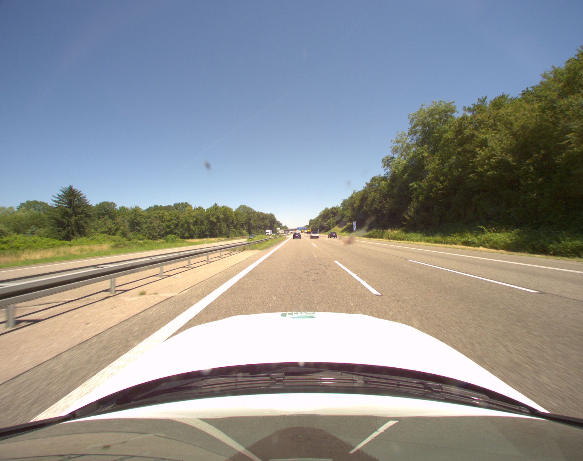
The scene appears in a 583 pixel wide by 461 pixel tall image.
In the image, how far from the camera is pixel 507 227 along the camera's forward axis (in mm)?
17649

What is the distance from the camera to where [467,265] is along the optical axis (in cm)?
906

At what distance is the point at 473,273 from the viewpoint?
732 cm

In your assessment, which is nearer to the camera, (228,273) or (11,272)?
(228,273)

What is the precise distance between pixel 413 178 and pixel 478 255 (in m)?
25.8

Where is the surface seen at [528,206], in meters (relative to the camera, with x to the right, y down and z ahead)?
(18.63, -1.81, 17.48)

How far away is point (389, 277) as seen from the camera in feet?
22.9

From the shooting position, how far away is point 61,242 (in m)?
47.2

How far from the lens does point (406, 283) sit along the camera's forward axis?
240 inches

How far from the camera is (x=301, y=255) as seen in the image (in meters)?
13.9

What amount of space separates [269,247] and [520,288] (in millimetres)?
19526

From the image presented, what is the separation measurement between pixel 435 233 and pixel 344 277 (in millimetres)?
24362

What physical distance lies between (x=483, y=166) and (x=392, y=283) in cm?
2102

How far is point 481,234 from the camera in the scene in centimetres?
1850

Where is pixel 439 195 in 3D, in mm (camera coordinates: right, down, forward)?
(18107, -4148, 27497)

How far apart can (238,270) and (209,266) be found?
7.40ft

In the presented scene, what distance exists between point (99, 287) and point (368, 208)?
53733 millimetres

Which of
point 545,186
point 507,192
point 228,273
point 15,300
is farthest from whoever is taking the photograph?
point 507,192

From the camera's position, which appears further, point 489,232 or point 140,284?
point 489,232

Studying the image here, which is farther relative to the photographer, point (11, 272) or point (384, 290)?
point (11, 272)

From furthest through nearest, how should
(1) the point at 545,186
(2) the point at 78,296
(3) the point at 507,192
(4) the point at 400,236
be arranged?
(4) the point at 400,236 → (3) the point at 507,192 → (1) the point at 545,186 → (2) the point at 78,296

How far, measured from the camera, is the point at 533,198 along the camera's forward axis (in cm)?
1594

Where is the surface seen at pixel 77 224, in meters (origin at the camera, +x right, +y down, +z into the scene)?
(-56.31, -1.16, 56.46)
